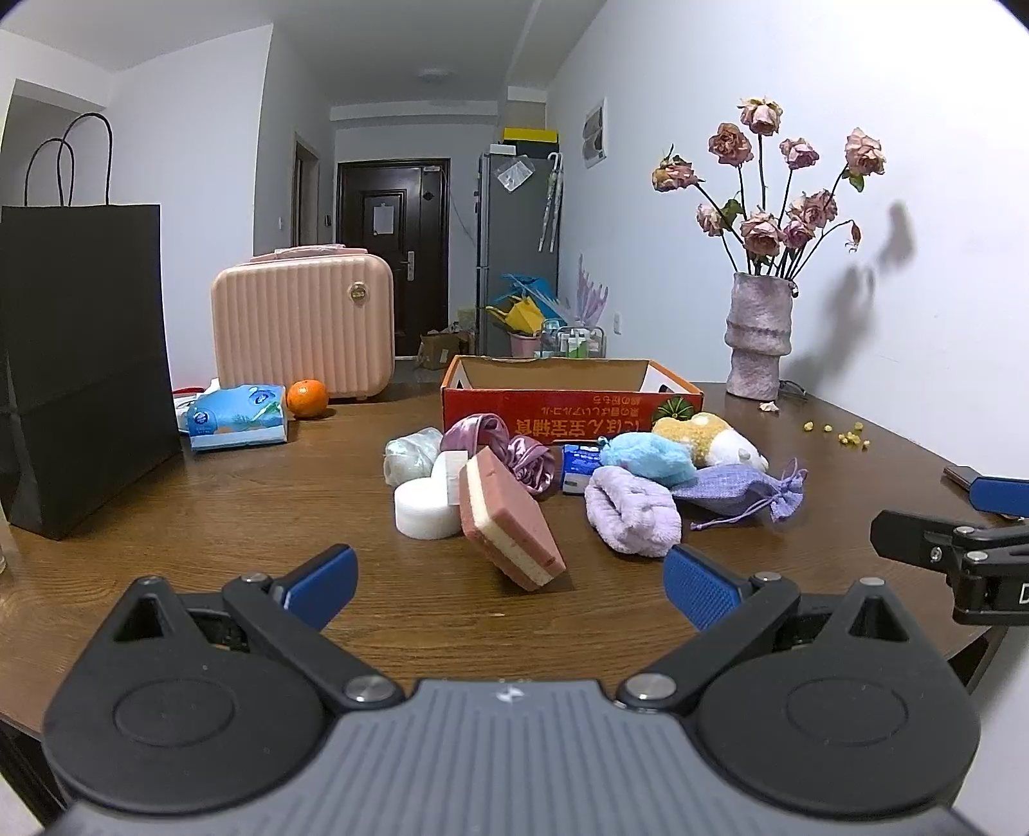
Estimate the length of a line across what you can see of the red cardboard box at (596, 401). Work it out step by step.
Actual size ≈ 32.7 cm
Edges: (441, 399), (702, 403)
Size in the image = √((702 - 441)² + (403 - 399)²) = 261 px
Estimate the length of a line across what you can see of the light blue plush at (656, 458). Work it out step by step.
Actual size ≈ 9.5 cm
Edges: (601, 439), (696, 472)
Size in the image = √((696 - 601)² + (472 - 439)²) = 101 px
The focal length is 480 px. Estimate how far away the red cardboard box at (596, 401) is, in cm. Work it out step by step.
Distance from the camera = focal length · actual size / size in the image = 480 · 32.7 / 261 = 60.1 cm
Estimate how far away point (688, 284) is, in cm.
151.8
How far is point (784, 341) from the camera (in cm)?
80.2
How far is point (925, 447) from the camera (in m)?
0.61
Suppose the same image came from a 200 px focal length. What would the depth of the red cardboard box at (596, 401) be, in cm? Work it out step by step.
Distance from the camera = focal length · actual size / size in the image = 200 · 32.7 / 261 = 25.1 cm
